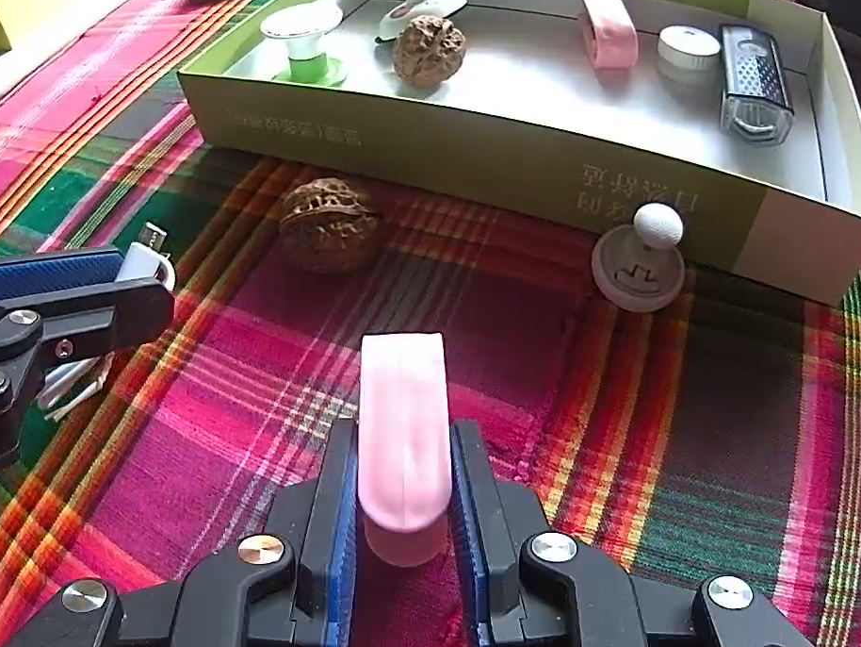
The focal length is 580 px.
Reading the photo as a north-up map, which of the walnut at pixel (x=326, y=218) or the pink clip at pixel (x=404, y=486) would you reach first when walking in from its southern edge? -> the pink clip
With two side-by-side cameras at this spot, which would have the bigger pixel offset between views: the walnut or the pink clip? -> the pink clip
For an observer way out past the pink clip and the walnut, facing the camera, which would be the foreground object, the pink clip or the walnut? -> the walnut
